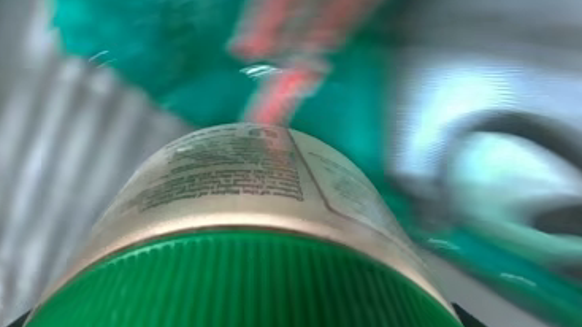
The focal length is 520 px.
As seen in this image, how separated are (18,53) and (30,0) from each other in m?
0.015

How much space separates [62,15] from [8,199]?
7.0cm

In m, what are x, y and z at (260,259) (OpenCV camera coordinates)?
(-0.004, 0.012, 0.064)

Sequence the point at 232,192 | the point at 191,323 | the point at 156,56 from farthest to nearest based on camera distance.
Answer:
1. the point at 156,56
2. the point at 232,192
3. the point at 191,323

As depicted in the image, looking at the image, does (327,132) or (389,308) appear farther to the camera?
(327,132)

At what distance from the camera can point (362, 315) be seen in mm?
61

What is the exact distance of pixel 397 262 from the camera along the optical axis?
0.075 m

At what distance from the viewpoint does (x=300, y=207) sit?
75 mm

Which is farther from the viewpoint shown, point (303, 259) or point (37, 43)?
point (37, 43)

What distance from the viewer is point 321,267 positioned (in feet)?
0.213

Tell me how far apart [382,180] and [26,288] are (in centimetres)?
12.1

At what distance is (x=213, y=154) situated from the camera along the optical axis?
0.089 metres

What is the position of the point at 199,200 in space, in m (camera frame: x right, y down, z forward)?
(-0.013, 0.005, 0.074)

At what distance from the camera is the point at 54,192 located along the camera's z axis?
0.485ft

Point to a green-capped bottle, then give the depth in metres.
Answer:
(237, 286), 0.060 metres

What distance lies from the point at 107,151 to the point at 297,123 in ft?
0.191

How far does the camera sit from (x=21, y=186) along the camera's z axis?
0.488ft

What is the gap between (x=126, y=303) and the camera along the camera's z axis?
5.9 centimetres
